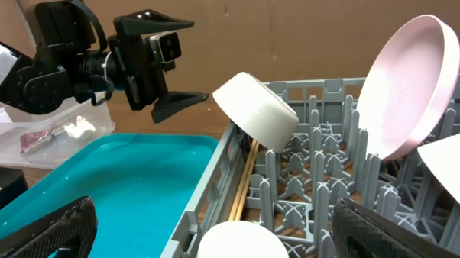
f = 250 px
Q1. Tell me which way, left or right, the TCP should go for the bowl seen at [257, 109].
A1. Right

Q2. Give the along-axis distance from the fingertip plane to the bowl.
A2. Approx. 18.1 centimetres

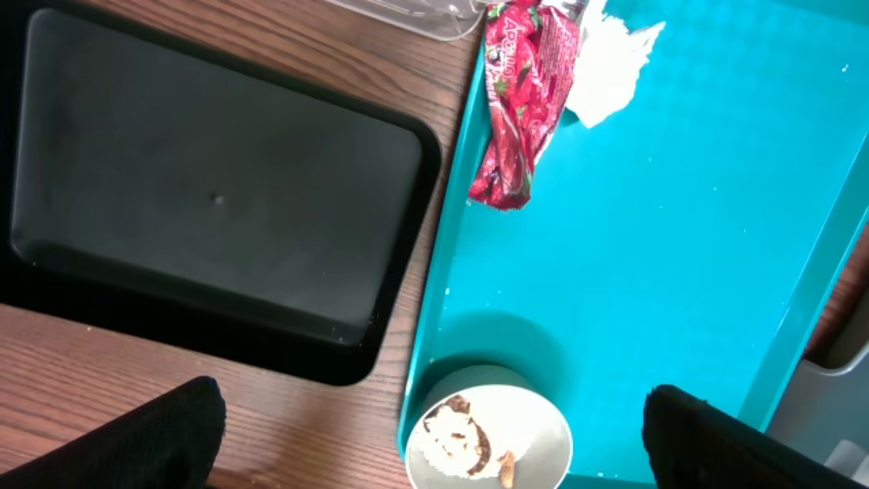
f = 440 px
Q3. Tell me which way, left or right, the TCP should go for the crumpled red wrapper.
A3. Right

Q4. Give the along-axis distance from the fingertip plane to the crumpled red wrapper.
A4. Approx. 20.8 centimetres

